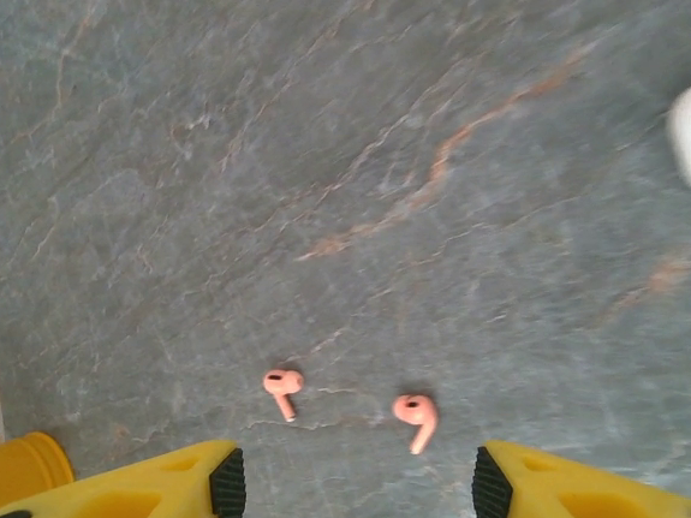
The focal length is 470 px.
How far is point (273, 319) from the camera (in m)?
0.292
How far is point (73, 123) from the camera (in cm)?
36.8
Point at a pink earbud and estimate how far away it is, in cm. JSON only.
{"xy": [415, 409], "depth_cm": 23.8}
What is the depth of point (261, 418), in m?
0.302
